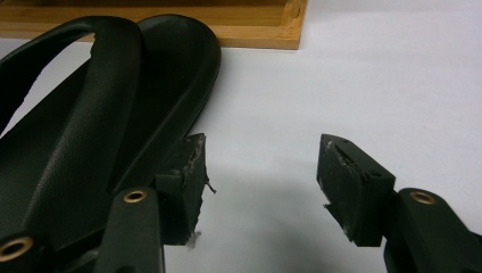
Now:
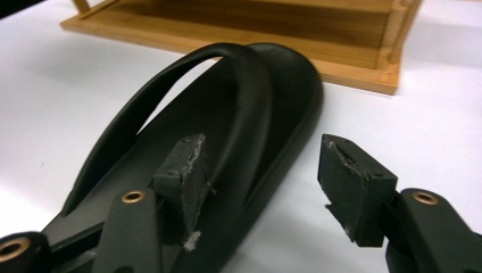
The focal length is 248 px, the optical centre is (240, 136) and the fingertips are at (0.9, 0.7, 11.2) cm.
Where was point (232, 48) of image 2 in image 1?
[96, 20]
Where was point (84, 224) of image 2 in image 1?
out of view
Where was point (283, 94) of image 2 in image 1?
[178, 67]
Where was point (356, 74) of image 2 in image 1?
[258, 33]
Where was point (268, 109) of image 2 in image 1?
[135, 83]
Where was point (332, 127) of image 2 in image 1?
[233, 92]
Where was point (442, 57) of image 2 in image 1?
[345, 5]
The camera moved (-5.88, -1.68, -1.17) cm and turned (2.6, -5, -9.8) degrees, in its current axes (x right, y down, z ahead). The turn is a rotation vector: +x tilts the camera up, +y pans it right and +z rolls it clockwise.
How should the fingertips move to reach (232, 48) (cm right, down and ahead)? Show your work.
Match in image 1: (96, 20)
Lens distortion: small
Without the rotation = (96, 20) rotated by (-2.6, 5, 9.8) degrees = (145, 18)
Shift in x = 145 - 232 = -87 px
Pixels from centre = 145 - 240 = -95 px
Depth = (focal length * move right - pixels from centre * move ahead) / shift = (248 * (-5.88) - (-95) * (-1.17)) / (-87) = (-1458.24 - 111.15) / (-87) = -1569.39 / (-87) = 18.0 cm
Right of the camera = (x - centre x) * depth / focal length = (232 - 240) * 18.0 / 248 = -0.6 cm
Down from the camera = (y - centre y) * depth / focal length = (48 - 136) * 18.0 / 248 = -6.4 cm
From the fingertips = (right, down, depth) - fingertips = (-0.6, -6.4, 18.0) - (0.9, 0.7, 11.2) = (-1.5, -7.1, 6.8) cm
Is that point where the fingertips would close? no
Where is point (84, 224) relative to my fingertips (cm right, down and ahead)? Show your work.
Match in image 1: out of view, so can't triangulate
Estimated depth ~ 15.2 cm
Right of the camera ~ -9.7 cm
Down from the camera ~ 5.5 cm
From the fingertips = (right, down, depth) - fingertips = (-9.7, 5.5, 15.2) - (0.9, 0.7, 11.2) = (-10.6, 4.8, 4.0) cm
Is that point where the fingertips would close? no
